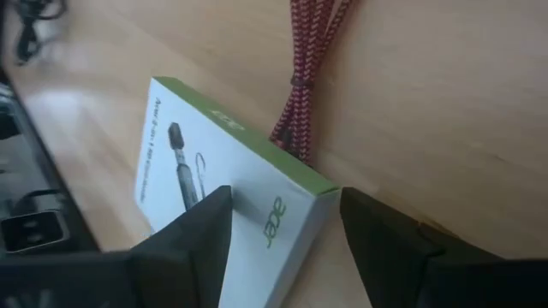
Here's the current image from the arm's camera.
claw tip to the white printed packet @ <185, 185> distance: 5.3 cm
